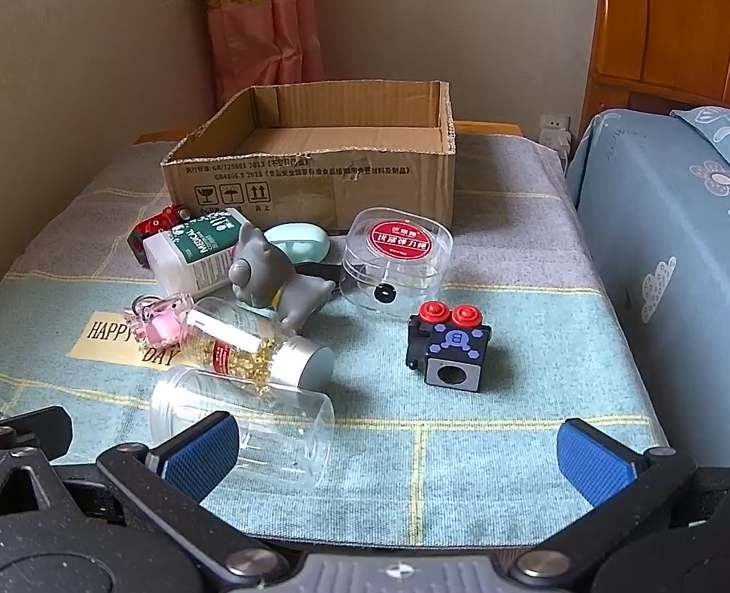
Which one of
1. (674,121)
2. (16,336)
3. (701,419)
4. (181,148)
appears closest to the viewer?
(16,336)

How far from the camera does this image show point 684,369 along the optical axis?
0.605m

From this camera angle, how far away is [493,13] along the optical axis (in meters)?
1.121

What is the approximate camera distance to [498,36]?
3.800 feet

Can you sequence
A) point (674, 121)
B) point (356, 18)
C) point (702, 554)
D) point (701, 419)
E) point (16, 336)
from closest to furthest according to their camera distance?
point (702, 554)
point (16, 336)
point (701, 419)
point (674, 121)
point (356, 18)

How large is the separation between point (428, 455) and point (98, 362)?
0.247 metres

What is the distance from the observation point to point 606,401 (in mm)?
280

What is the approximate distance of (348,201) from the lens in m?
0.410

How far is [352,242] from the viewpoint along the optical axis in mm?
338

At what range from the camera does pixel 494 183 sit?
1.659 ft

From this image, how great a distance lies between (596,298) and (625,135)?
2.455 ft

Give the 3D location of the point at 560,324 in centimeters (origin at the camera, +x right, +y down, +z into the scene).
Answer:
(14.1, 2.0, 33.8)

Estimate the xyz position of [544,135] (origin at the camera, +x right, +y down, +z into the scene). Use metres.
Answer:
(0.508, -0.465, 1.302)

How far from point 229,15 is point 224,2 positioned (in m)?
0.032

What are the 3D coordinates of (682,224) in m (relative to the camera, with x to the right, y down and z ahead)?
(0.501, -0.118, 0.662)

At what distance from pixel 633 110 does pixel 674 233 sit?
505 mm

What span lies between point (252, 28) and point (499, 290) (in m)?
0.841

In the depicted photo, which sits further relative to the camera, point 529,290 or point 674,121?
point 674,121

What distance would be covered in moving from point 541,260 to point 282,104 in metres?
0.393

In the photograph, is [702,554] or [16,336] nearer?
[702,554]

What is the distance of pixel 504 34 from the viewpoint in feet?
3.784

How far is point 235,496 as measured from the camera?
24.5 centimetres

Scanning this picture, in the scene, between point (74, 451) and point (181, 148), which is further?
point (181, 148)
